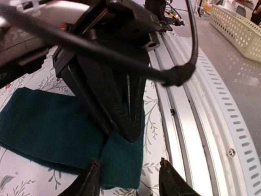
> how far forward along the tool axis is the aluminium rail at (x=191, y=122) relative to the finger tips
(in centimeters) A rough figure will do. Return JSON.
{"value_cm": 6}
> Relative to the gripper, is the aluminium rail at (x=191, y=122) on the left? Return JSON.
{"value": false}
